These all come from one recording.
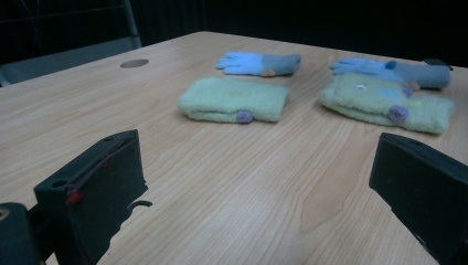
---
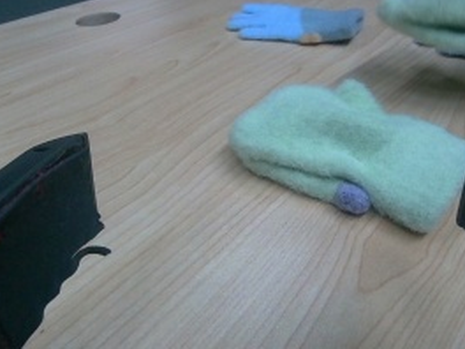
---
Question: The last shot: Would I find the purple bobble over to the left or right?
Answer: Right.

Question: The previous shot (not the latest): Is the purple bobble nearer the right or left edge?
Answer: Right.

